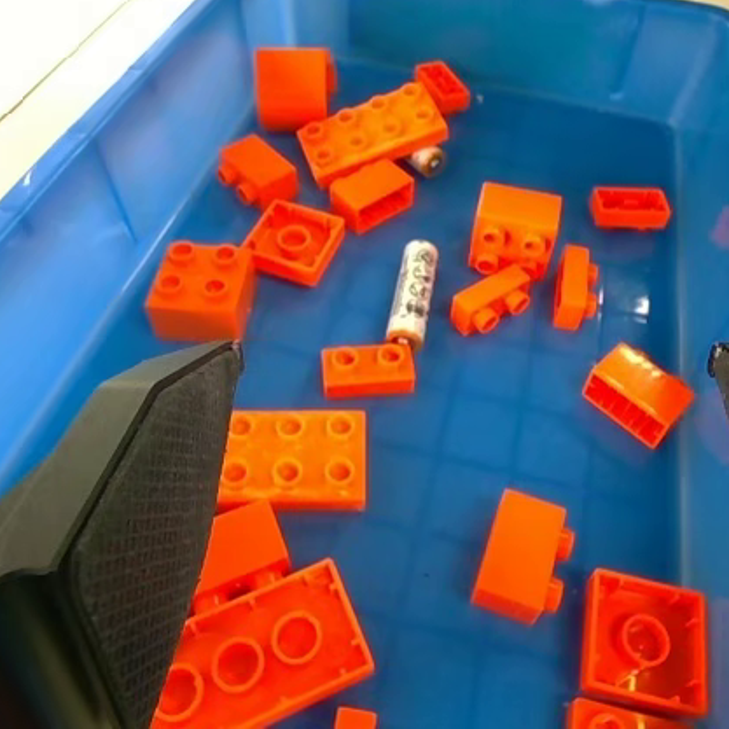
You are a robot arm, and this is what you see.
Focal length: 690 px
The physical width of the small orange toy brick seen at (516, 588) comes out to 0.018 metres.
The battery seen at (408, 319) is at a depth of 0.236 metres.
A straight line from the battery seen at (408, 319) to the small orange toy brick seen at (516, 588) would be 0.094 metres long.
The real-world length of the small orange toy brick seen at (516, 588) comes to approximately 0.031 metres.
